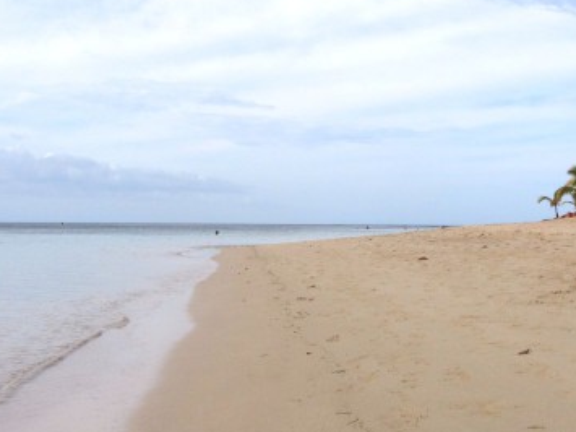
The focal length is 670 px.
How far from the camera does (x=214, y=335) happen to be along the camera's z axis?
9.09 m

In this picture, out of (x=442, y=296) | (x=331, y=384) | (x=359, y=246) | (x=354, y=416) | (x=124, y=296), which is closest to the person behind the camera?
(x=354, y=416)

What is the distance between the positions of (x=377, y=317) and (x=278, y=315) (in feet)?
6.10

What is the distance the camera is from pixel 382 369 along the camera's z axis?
6099mm

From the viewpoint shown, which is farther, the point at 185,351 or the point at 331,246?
the point at 331,246

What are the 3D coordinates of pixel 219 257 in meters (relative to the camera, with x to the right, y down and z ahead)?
(-2.92, 1.80, 29.23)

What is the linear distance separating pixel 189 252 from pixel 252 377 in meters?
28.8

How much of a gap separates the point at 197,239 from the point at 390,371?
181 feet

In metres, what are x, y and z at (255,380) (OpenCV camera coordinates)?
(-0.30, 1.54, 6.30)

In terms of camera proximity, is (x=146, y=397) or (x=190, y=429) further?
(x=146, y=397)

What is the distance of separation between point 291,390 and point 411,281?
6.75 metres

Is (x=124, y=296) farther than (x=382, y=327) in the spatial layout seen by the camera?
Yes

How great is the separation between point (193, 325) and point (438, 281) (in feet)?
14.3

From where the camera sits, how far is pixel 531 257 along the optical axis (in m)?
13.1

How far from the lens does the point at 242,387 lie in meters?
6.11

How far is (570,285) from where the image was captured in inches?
377

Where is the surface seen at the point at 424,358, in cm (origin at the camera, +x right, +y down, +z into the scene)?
(131, 136, 634)

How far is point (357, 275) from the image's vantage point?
14506mm

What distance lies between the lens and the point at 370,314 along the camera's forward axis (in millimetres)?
9091

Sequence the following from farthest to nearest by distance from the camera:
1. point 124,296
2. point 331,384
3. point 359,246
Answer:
1. point 359,246
2. point 124,296
3. point 331,384

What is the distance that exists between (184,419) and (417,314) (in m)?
4.20

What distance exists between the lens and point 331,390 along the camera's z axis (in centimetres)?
564

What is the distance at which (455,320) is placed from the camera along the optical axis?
26.1ft
